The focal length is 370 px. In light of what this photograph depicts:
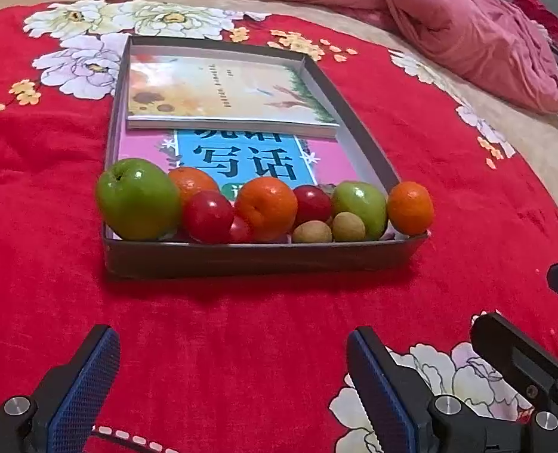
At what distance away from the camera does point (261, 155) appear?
30.8cm

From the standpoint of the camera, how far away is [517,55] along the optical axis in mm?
655

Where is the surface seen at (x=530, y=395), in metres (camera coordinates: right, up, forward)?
(0.093, -0.059, 0.100)

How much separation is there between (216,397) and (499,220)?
13.46 inches

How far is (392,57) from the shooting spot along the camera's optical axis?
1.832 ft

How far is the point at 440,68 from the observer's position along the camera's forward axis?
0.687 metres

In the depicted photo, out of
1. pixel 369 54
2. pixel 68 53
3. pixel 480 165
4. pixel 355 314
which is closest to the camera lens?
pixel 355 314

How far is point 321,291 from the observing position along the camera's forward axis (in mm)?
239

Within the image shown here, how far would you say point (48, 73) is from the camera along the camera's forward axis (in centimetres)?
30.1

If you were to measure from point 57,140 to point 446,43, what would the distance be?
2.396 feet

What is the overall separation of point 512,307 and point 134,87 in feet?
1.329

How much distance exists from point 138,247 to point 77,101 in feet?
0.633

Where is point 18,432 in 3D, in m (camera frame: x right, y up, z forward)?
(-0.057, -0.046, 0.057)

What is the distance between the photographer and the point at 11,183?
0.225m

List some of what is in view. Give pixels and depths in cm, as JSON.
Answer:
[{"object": "orange", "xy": [193, 182], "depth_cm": 21.8}, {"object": "shallow grey rectangular cardboard tray", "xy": [256, 257], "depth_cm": 21.6}, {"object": "red plum-like fruit", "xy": [208, 216], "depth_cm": 19.0}, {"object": "large green apple", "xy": [137, 199], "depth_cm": 17.2}, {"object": "smaller green apple", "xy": [360, 207], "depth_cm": 25.0}, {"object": "yellow-covered book", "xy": [227, 96], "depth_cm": 34.4}]

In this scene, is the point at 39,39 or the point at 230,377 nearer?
the point at 230,377

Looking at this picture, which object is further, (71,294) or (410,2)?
(410,2)

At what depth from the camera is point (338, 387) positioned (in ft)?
0.653
